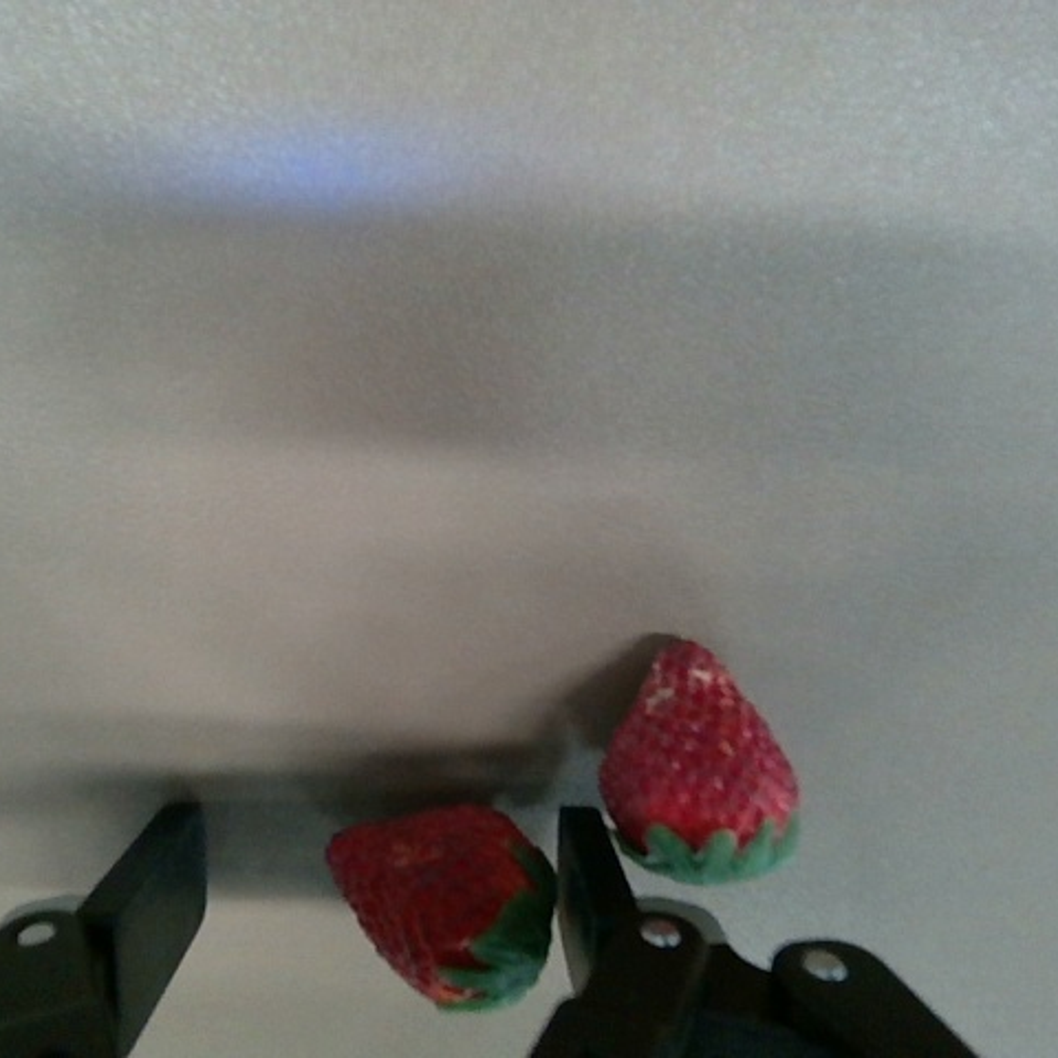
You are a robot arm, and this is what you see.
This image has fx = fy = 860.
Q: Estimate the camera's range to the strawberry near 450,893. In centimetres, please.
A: approx. 12.9 cm
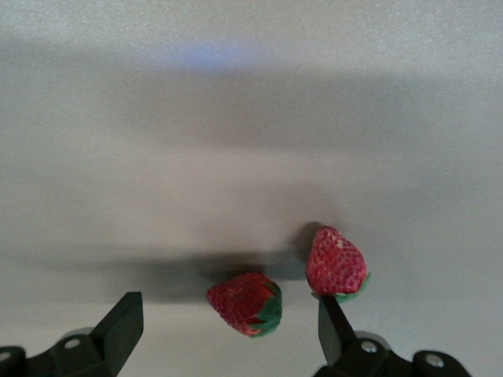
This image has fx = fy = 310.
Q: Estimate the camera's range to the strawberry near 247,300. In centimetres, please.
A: approx. 14.8 cm
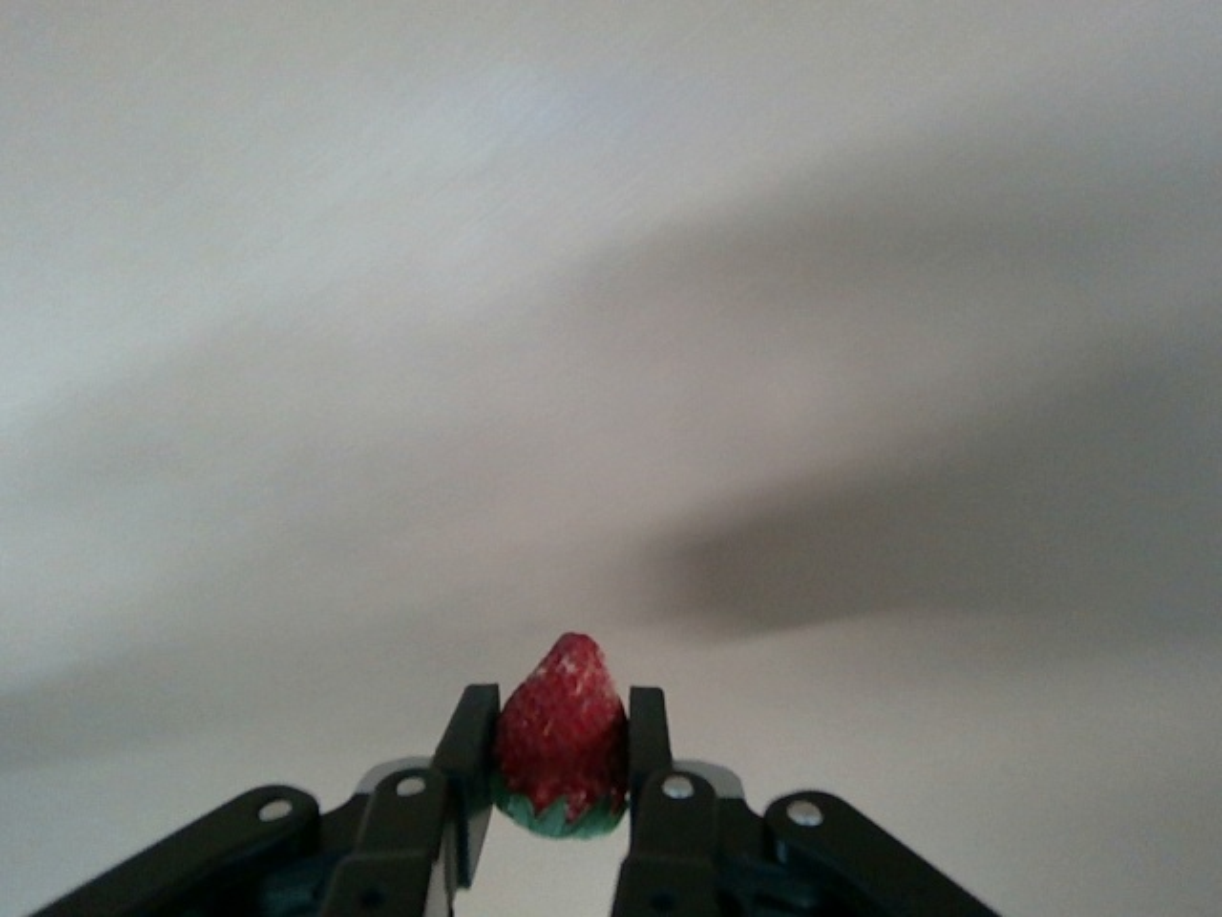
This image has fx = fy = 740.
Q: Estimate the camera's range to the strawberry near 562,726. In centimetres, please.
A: approx. 13.8 cm
